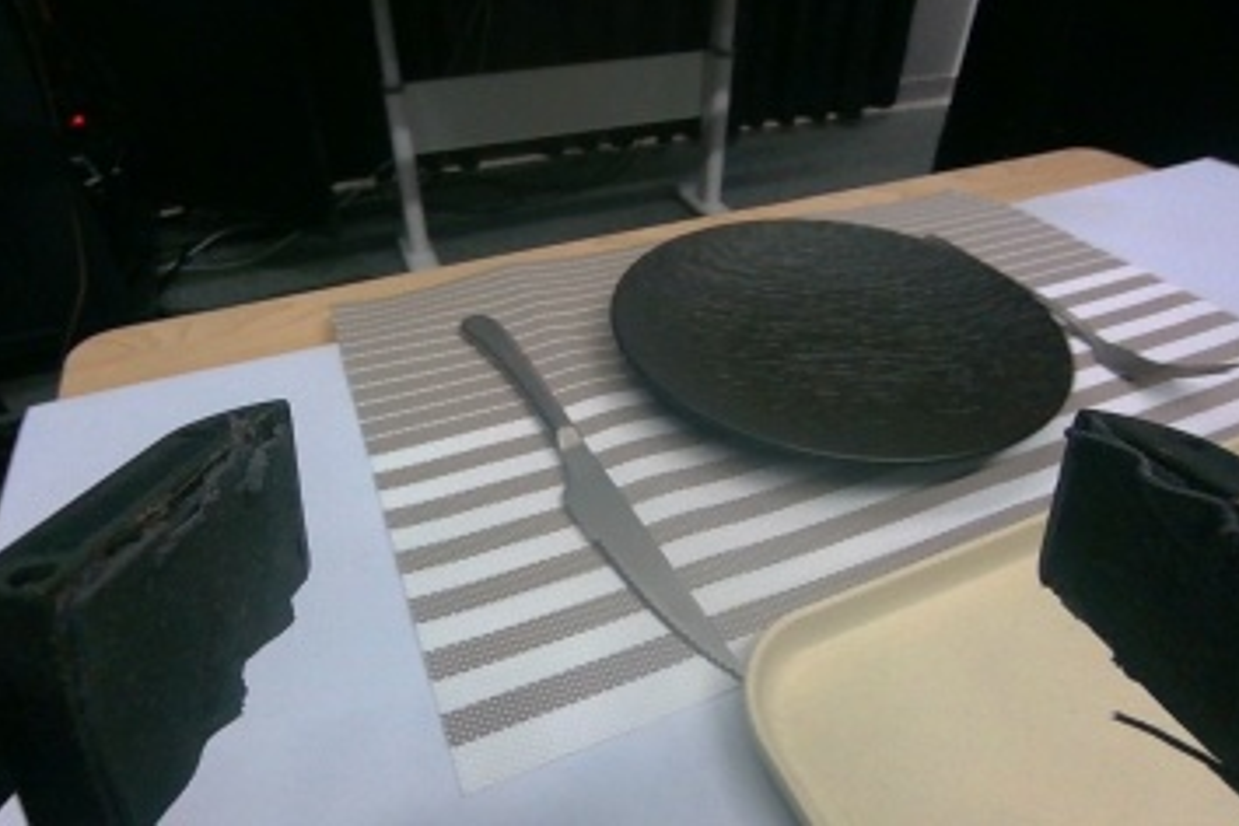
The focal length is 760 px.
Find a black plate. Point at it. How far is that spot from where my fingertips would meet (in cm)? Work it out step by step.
Where the fingertips would meet: at (667, 457), depth ≈ 11.4 cm
Black plate: at (831, 337), depth ≈ 37.2 cm
Forward = object depth - fingertip depth = 37.2 - 11.4 = 25.8 cm
Right of the fingertips ≈ 10.2 cm
Down from the fingertips ≈ -4.1 cm
Total distance = √(forward² + right² + down²) = √(25.8² + 10.2² + (-4.1)²) = 28.0 cm
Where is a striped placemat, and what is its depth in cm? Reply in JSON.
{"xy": [558, 666], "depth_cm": 23.8}
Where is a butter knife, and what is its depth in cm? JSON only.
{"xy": [600, 509], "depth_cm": 28.9}
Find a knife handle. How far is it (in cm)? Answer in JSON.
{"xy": [481, 327], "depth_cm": 38.4}
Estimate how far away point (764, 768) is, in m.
0.21
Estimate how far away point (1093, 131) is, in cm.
117.2
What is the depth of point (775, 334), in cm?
37.3
